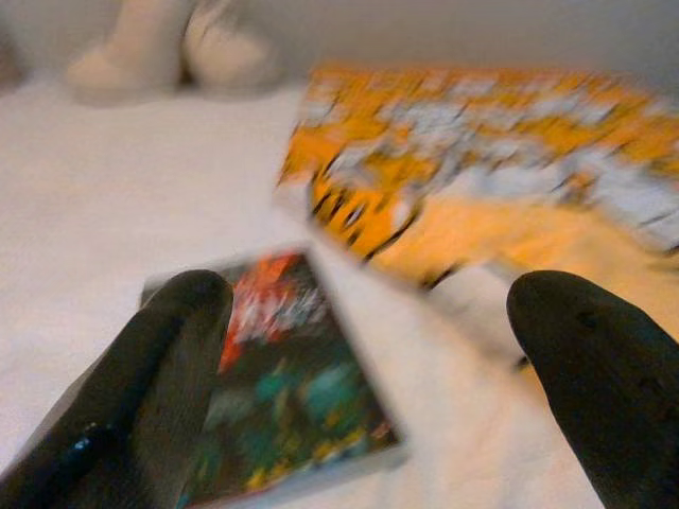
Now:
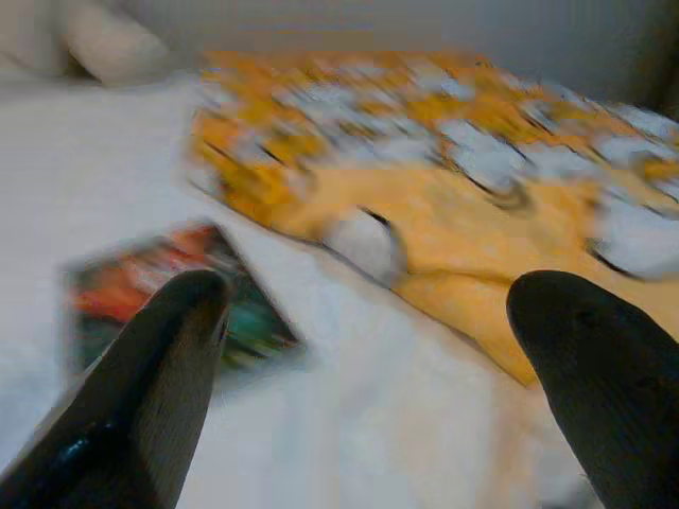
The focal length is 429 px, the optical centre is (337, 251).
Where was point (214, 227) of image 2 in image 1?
[301, 258]
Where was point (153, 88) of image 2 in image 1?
[258, 94]
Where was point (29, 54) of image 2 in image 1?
[151, 58]
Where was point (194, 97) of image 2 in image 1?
[297, 105]
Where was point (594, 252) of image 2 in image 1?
out of view
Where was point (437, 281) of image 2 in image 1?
hidden
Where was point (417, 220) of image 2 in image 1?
hidden
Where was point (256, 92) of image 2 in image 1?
[360, 104]
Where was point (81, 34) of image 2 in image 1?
[198, 39]
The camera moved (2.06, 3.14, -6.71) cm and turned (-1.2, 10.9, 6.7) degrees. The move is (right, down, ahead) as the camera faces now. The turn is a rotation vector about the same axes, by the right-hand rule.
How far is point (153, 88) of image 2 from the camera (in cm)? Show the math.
Match in image 1: (258, 94)
Lens distortion: small
Without the rotation = (258, 94) rotated by (1.2, -10.9, -6.7) degrees = (148, 90)
Shift in x = 148 - 153 = -5 px, too small to triangulate
Depth by eye: about 93.9 cm
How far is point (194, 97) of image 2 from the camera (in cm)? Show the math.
Match in image 1: (297, 105)
Lens distortion: small
Without the rotation = (297, 105) rotated by (1.2, -10.9, -6.7) degrees = (193, 100)
Shift in y = 100 - 97 = 3 px, too small to triangulate
Depth by eye: about 86.2 cm
